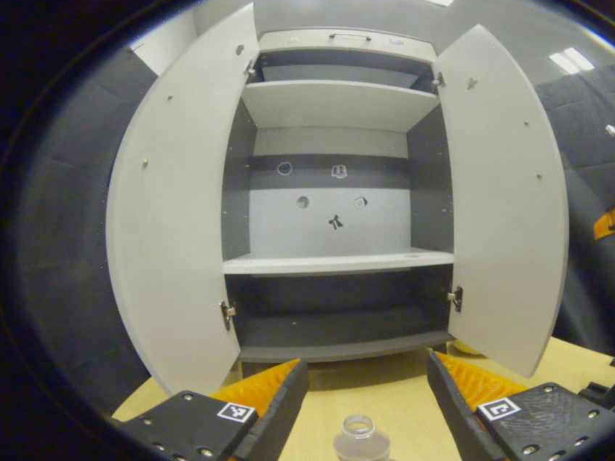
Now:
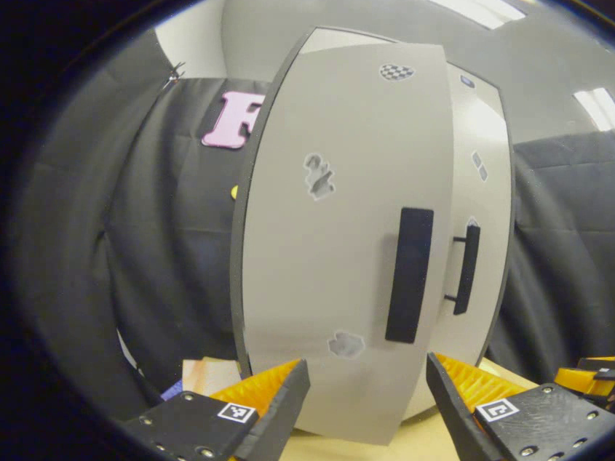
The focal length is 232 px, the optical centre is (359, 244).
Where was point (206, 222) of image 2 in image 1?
hidden
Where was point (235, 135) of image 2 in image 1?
hidden
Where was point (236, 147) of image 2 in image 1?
hidden
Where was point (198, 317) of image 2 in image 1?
hidden
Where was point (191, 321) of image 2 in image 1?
hidden
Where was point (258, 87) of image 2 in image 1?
hidden
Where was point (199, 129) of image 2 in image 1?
hidden
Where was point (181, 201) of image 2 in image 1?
hidden
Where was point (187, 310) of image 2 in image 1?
hidden
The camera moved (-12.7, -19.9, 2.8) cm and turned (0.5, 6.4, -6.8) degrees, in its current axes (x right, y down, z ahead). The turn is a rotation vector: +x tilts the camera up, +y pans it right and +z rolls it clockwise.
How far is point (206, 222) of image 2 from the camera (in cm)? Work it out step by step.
Match in image 1: hidden, so can't triangulate
Depth by eye: about 68.8 cm
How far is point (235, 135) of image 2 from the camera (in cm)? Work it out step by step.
Match in image 1: hidden, so can't triangulate
Depth by eye: about 73.6 cm
